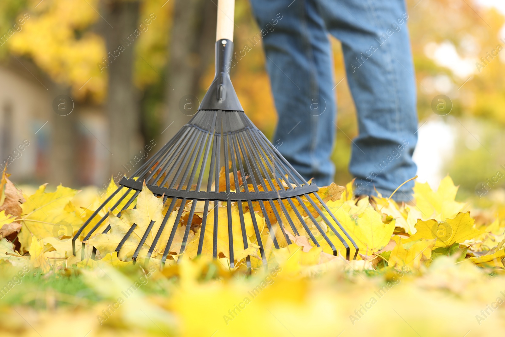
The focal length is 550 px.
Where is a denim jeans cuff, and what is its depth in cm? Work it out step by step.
Location: (386, 194)
Endpoints: (354, 190), (413, 197)
Span in pixels = sqrt((413 - 354)^2 + (197 - 190)^2) = 59 px
Actual span: about 18.0 cm
Distance = focal length * actual span / span in pixels = 550 * 18.0 / 59 = 167.8 cm
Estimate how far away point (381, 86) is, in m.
1.67
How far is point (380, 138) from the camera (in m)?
1.68
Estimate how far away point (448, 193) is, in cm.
153.9
